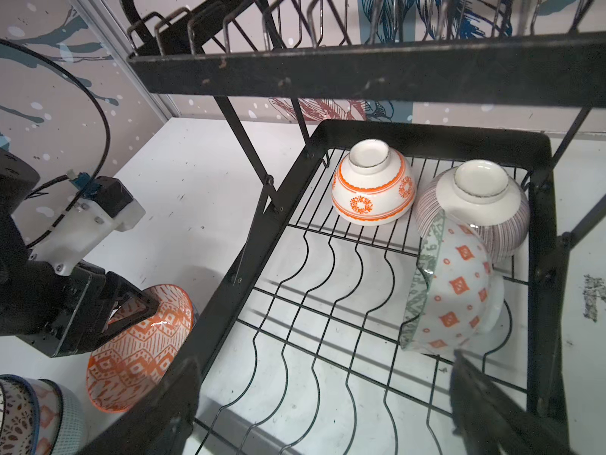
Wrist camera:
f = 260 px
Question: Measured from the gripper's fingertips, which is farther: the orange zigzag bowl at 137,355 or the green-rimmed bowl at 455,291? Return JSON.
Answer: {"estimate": "orange zigzag bowl"}

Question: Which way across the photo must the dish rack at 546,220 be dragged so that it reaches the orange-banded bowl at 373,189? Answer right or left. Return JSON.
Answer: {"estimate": "left"}

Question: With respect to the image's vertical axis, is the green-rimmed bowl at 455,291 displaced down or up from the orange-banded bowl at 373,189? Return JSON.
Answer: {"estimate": "down"}

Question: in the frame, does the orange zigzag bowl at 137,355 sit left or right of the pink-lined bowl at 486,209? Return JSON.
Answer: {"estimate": "left"}

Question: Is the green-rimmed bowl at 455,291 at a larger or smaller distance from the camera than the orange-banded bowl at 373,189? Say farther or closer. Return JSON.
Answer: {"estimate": "closer"}

